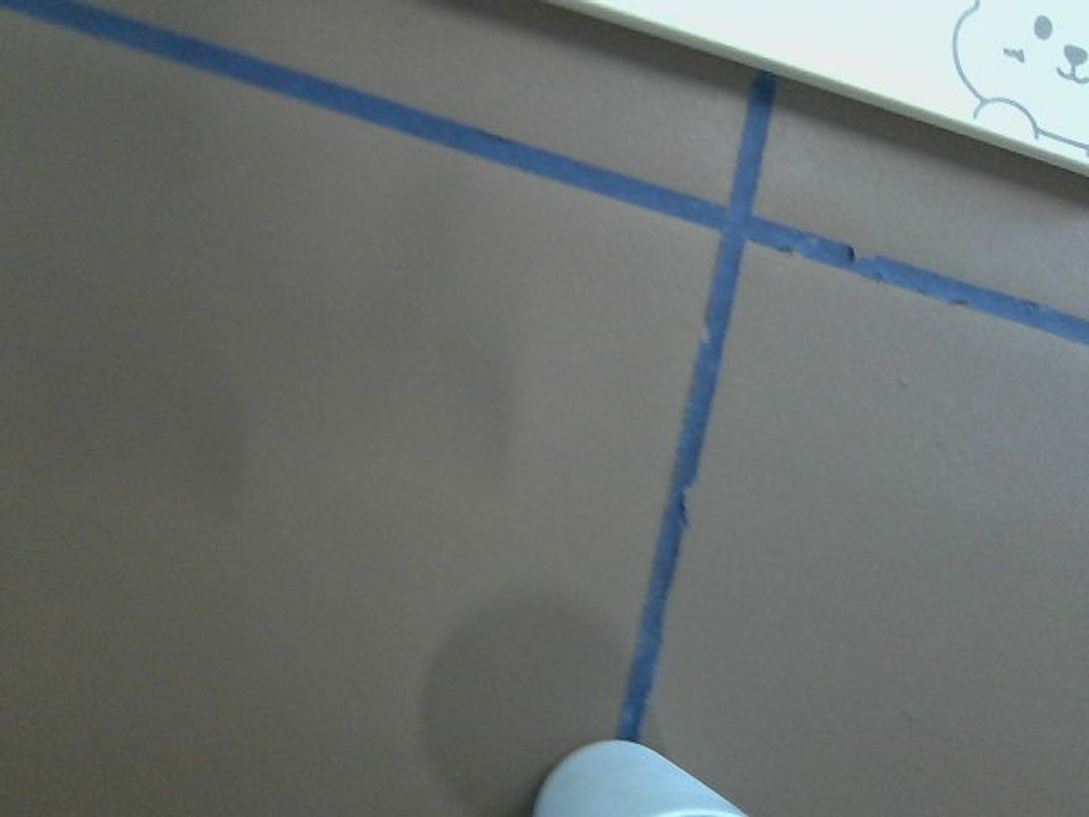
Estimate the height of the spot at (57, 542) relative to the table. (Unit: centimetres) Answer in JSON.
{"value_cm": 0.0}
